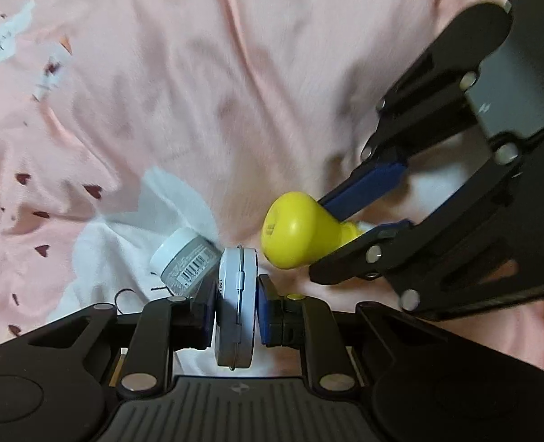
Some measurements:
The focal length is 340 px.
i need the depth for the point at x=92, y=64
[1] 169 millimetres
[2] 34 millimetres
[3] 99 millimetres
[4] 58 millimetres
[1] 169 millimetres
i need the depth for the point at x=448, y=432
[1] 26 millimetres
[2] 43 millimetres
[2] 43 millimetres
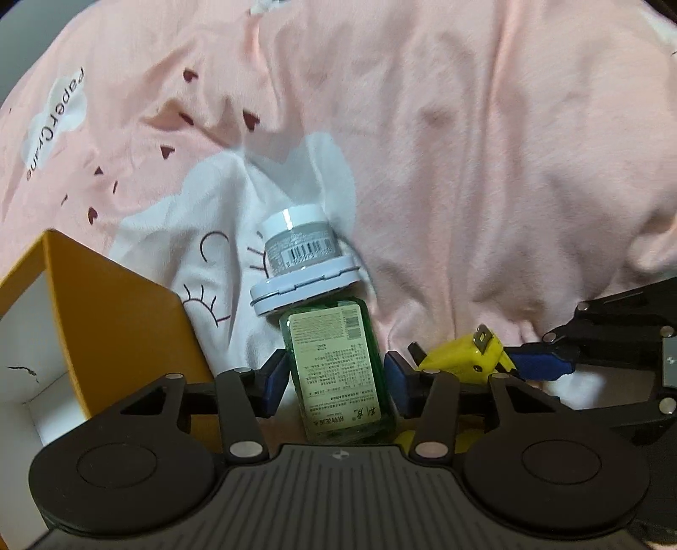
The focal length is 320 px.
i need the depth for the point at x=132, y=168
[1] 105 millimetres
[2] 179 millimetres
[2] 179 millimetres
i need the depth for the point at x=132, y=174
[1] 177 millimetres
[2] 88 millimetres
[1] 177 millimetres
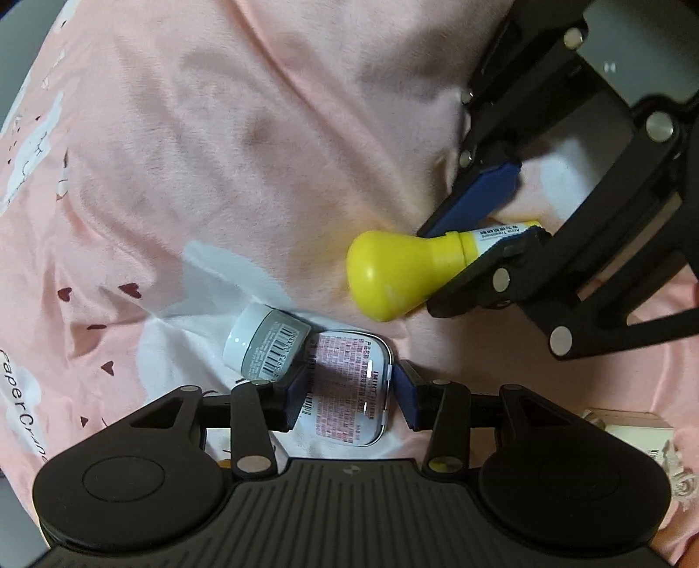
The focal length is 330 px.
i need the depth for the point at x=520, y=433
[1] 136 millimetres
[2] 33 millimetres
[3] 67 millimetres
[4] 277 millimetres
[3] 67 millimetres
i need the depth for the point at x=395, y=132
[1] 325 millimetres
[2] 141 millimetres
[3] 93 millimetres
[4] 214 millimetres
[3] 93 millimetres
